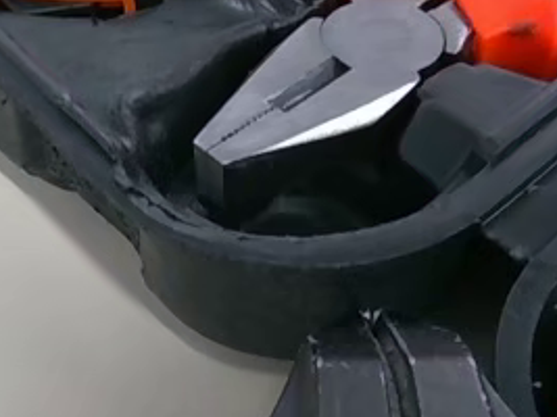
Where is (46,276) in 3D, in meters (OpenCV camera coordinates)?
(-0.035, 0.010, 0.124)

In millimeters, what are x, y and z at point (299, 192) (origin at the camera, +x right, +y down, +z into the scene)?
(3, -2, 105)

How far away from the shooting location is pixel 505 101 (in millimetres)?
103

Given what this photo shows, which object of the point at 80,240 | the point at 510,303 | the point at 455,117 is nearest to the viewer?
the point at 510,303

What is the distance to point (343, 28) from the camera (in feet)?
0.383

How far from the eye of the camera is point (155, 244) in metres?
0.099

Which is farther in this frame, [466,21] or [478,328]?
[466,21]

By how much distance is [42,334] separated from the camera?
0.118 m

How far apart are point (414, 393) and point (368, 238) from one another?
0.073 feet

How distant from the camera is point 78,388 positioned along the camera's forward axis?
0.113 metres

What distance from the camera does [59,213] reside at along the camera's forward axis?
0.132 m

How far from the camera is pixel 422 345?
8.2 centimetres

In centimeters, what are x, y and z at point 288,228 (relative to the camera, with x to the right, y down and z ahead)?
(0.1, 0.3, 10.3)

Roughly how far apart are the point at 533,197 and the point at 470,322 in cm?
1.6

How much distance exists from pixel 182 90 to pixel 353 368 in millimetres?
54

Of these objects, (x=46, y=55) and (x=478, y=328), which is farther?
(x=46, y=55)

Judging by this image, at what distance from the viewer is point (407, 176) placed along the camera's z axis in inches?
4.33

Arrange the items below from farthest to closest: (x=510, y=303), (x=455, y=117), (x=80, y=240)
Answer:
(x=80, y=240) > (x=455, y=117) > (x=510, y=303)

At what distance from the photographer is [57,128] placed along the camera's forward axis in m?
0.109

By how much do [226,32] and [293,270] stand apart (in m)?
0.047

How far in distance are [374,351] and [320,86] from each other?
0.041 m

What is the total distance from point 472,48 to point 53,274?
0.070 m

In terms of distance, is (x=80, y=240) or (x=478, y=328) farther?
(x=80, y=240)
